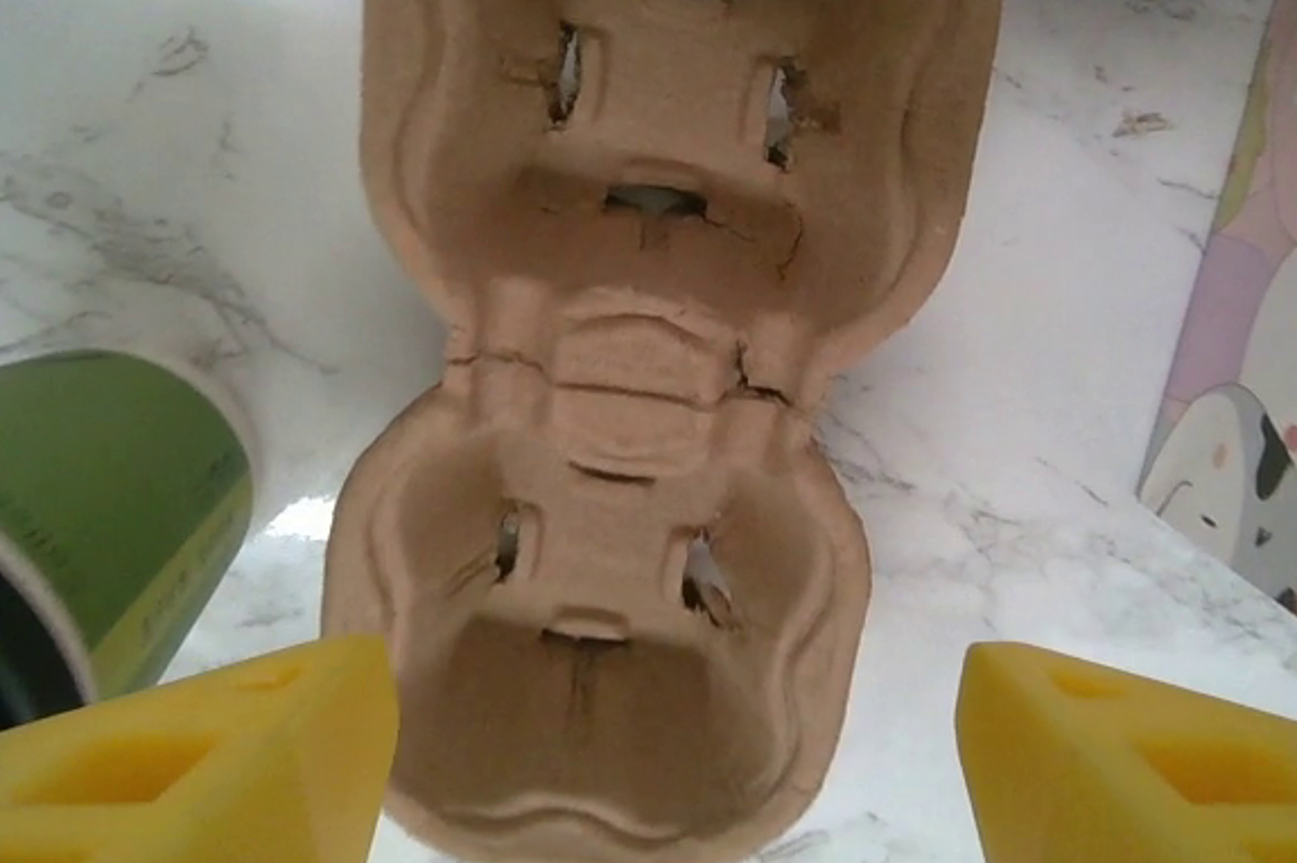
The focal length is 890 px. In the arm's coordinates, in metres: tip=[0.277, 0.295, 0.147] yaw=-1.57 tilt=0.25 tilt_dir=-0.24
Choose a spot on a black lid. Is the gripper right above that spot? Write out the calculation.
Black lid: at (12, 681)
Spot straight below the gripper: (656, 453)
Gap right in the image ~ -0.084 m
Gap up in the image ~ -0.012 m
Image right, in the arm's axes = (cos(yaw), sin(yaw)) = (cos(-1.57), sin(-1.57)) = (0.001, -1.000)
Image up, in the arm's axes = (-sin(yaw), cos(yaw)) = (1.000, 0.001)
Move = gap right * image right + gap up * image up = -0.084 * (0.001, -1.000) + (-0.012) * (1.000, 0.001) = (-0.012, 0.084) m
New position = tip + move = (0.277, 0.295) + (-0.012, 0.084) = (0.265, 0.379) m
Length of the move = sqrt((-0.012)**2 + 0.084**2) = 0.085 m
Lined up (within 0.02 m)? 0.085 >= 0.02, so no
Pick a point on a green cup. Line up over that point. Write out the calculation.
Green cup: at (98, 461)
Spot straight below the gripper: (656, 453)
Gap right in the image ~ -0.097 m
Gap up in the image ~ 0.002 m
Image right, in the arm's axes = (cos(yaw), sin(yaw)) = (cos(-1.57), sin(-1.57)) = (0.001, -1.000)
Image up, in the arm's axes = (-sin(yaw), cos(yaw)) = (1.000, 0.001)
Move = gap right * image right + gap up * image up = -0.097 * (0.001, -1.000) + 0.002 * (1.000, 0.001) = (0.002, 0.097) m
New position = tip + move = (0.277, 0.295) + (0.002, 0.097) = (0.279, 0.392) m
Length of the move = sqrt(0.002**2 + 0.097**2) = 0.097 m
Lined up to begin with (within 0.02 m)? 0.097 >= 0.02, so no
